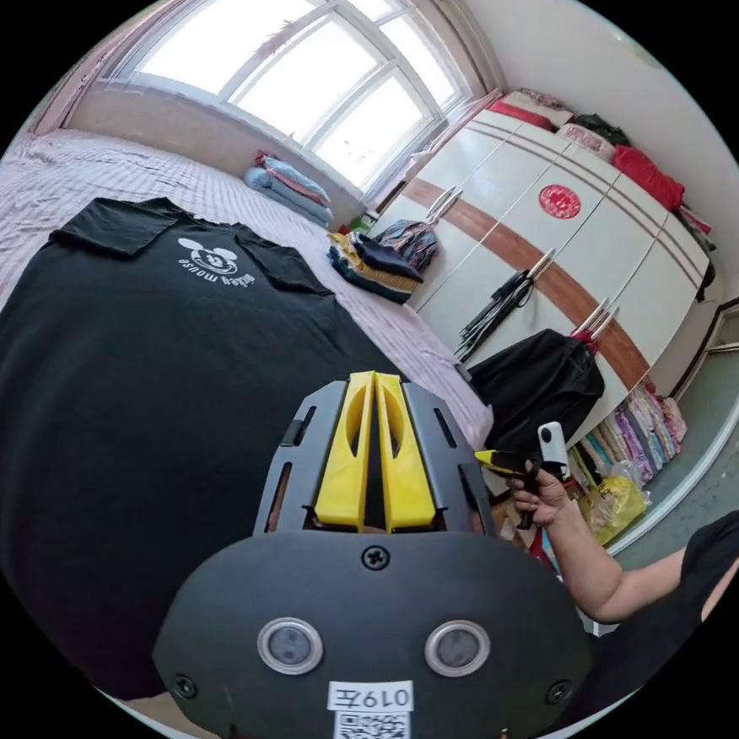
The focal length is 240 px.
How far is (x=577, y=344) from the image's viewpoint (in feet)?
3.071

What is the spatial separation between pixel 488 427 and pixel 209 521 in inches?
27.74

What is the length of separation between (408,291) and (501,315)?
720mm

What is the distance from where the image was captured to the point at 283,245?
58.0 cm

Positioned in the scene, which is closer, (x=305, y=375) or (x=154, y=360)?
(x=154, y=360)

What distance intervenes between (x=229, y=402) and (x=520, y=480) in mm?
388

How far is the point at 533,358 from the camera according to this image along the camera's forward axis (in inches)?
41.92

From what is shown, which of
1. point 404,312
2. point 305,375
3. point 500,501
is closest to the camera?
point 305,375

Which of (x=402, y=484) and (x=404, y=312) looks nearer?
(x=402, y=484)

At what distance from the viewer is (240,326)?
241 millimetres

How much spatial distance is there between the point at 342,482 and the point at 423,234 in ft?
5.568

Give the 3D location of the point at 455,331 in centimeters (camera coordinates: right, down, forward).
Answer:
(53.8, -24.2, 142.4)

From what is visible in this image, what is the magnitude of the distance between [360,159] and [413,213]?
2.486 feet

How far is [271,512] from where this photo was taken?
6.1cm

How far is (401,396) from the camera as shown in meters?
0.107

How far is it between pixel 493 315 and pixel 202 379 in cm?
143.0

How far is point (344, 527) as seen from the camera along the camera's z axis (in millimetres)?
59

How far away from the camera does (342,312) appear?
1.502 ft

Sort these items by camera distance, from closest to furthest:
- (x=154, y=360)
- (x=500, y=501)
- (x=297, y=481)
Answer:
(x=297, y=481), (x=154, y=360), (x=500, y=501)

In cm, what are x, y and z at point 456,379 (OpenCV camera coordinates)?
(25.2, 2.7, 65.8)

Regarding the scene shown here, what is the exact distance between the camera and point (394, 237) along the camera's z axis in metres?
1.487

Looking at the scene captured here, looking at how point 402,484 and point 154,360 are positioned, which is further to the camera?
point 154,360

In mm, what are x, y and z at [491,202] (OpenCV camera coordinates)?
(834, -1144, 1259)
